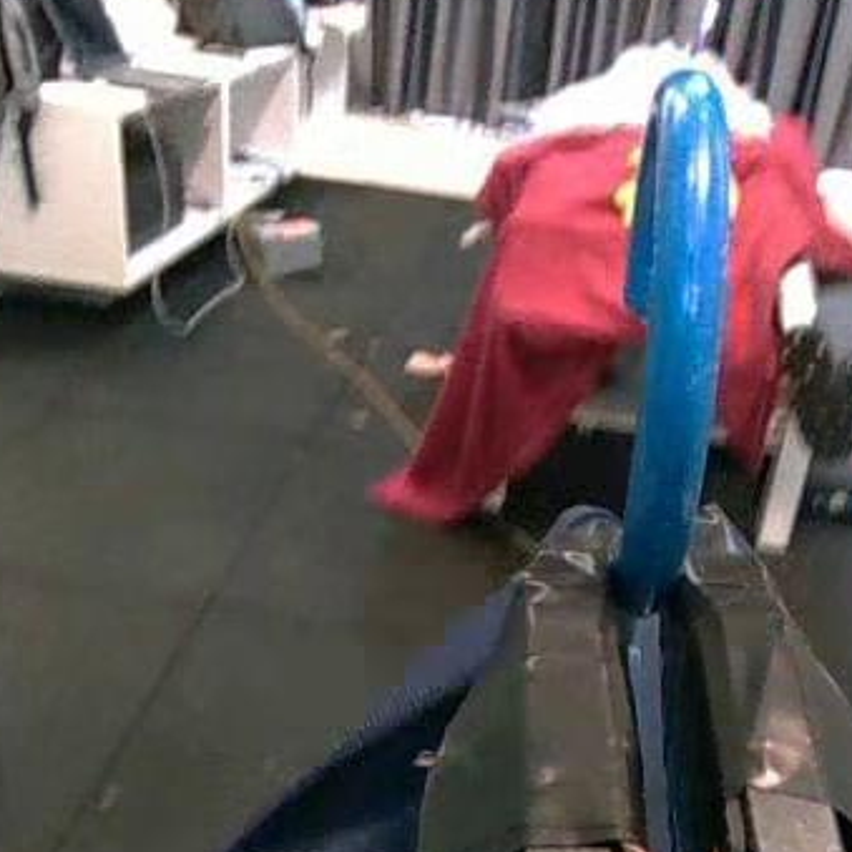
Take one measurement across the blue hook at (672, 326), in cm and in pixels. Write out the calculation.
Real size ≈ 4.6 cm
Edge pixels: (654, 605), (690, 71)
Size in the image = √((690 − 654)² + (605 − 71)²) = 535 px
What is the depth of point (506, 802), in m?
0.066
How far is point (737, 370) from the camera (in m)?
1.267
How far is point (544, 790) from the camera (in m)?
0.066
